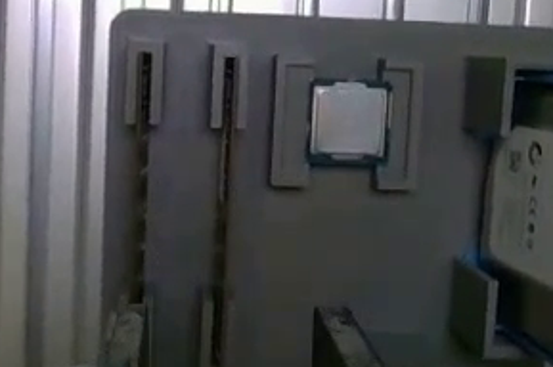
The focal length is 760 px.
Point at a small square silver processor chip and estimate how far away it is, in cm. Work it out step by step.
Pixel: (347, 107)
Edges: (348, 81), (348, 161)
Apparent span = 161 − 81 = 80 px
Physical span ≈ 3.5 cm
Distance = focal length × physical span / apparent span = 760 × 3.5 / 80 = 33.2 cm
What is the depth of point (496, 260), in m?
0.32
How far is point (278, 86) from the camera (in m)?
0.33
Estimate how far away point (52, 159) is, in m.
0.34
